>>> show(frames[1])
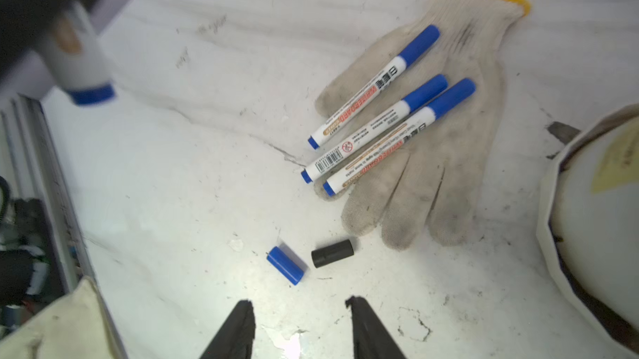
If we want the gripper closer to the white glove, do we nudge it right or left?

Right.

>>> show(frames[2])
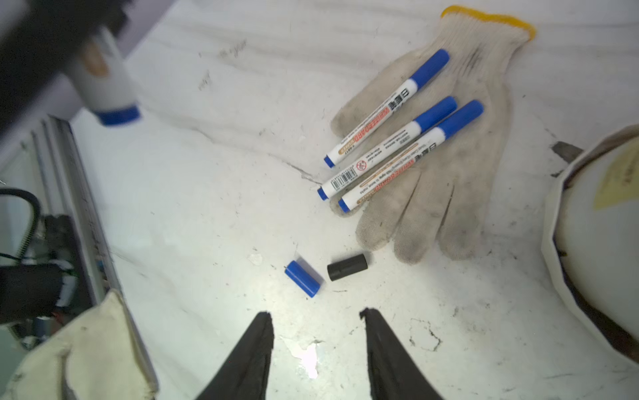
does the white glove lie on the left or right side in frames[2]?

Right.

